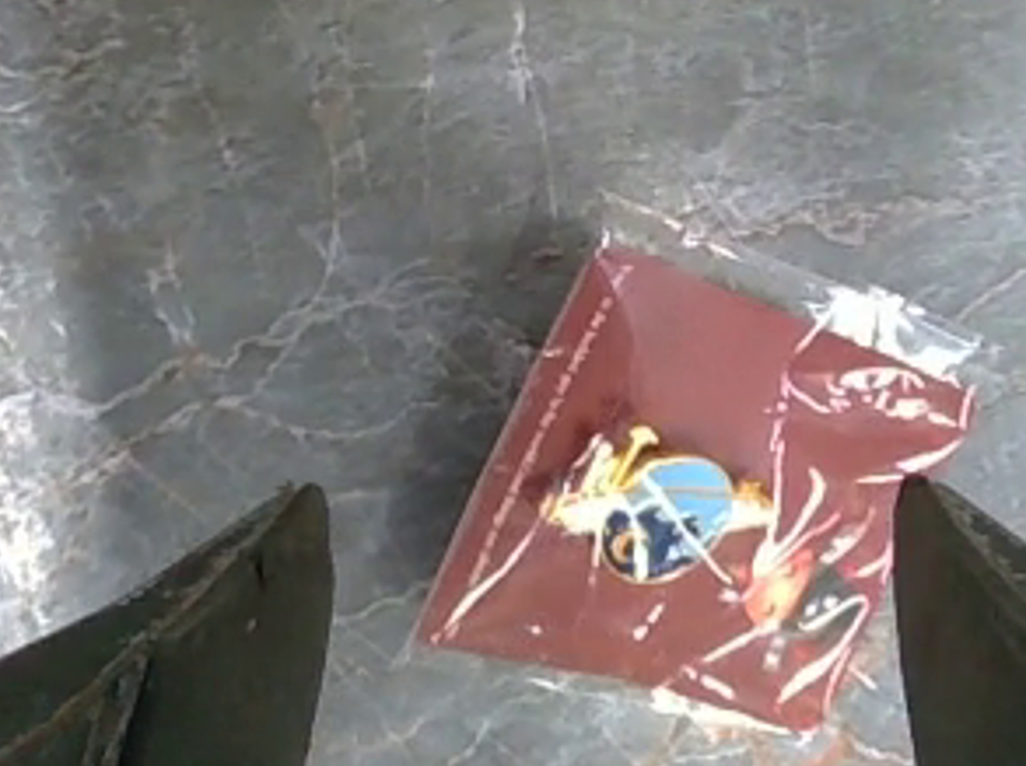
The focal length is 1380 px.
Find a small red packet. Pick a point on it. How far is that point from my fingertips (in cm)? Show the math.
Where the fingertips would meet: pixel (605, 522), depth ≈ 14.9 cm
Small red packet: pixel (681, 515), depth ≈ 19.3 cm
Ahead = object depth - fingertip depth = 19.3 - 14.9 = 4.4 cm
Right of the fingertips ≈ 1.0 cm
Down from the fingertips ≈ 0.5 cm
Straight-line distance = sqrt(ahead^2 + right^2 + down^2) = sqrt(4.4^2 + 1.0^2 + 0.5^2) = 4.5 cm
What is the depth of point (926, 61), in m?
0.198
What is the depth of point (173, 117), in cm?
17.1
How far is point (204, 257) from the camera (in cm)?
17.6
